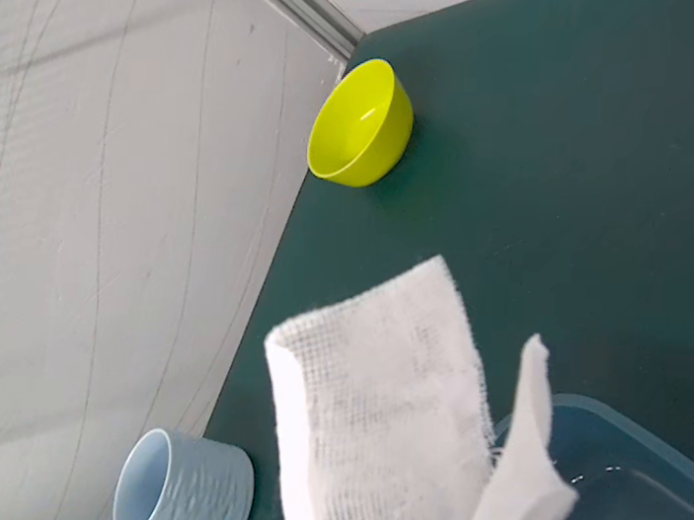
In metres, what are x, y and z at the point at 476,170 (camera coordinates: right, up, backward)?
(0.104, 0.065, -0.544)

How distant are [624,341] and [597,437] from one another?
6.6 cm

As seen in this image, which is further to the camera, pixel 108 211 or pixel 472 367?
pixel 108 211

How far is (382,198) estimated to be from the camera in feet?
2.031

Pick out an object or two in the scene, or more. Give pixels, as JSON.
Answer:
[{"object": "white cloth", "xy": [385, 484]}]

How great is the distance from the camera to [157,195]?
687 mm

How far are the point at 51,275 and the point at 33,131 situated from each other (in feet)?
0.408

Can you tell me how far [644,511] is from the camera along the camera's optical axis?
0.327 m

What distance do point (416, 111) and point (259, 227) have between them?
0.720 feet

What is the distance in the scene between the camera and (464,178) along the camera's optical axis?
1.801 feet

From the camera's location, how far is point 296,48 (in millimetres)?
780

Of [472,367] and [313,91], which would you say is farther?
[313,91]

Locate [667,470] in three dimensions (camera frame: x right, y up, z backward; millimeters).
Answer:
(155, -95, -316)

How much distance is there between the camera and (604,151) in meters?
0.459

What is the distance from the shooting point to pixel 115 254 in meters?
0.662

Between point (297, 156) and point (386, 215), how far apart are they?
0.698 ft

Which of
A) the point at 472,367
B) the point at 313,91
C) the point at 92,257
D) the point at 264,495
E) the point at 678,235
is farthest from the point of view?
the point at 313,91

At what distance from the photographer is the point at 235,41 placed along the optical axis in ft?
2.418
